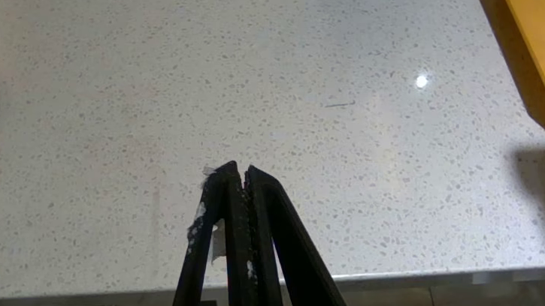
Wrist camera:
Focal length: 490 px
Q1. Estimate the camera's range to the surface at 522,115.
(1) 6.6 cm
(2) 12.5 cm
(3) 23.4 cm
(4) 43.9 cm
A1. 4

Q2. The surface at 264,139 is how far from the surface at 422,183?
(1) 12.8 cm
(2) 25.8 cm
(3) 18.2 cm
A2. 1

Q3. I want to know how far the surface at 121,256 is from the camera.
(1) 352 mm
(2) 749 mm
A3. 1

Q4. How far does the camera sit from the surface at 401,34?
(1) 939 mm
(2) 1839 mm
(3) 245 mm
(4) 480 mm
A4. 4

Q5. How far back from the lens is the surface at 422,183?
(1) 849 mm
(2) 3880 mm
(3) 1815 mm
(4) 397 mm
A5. 4

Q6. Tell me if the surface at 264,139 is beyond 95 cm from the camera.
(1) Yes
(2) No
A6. 2

